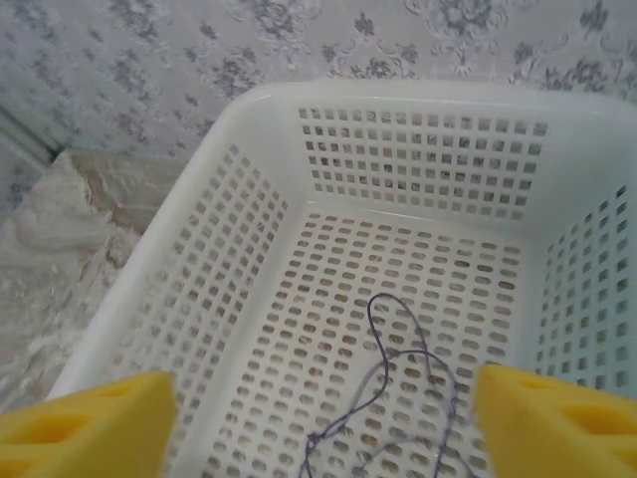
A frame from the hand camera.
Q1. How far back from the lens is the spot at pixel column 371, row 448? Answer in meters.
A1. It's about 0.239 m away.

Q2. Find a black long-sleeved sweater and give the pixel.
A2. No black long-sleeved sweater in view, so I can't say.

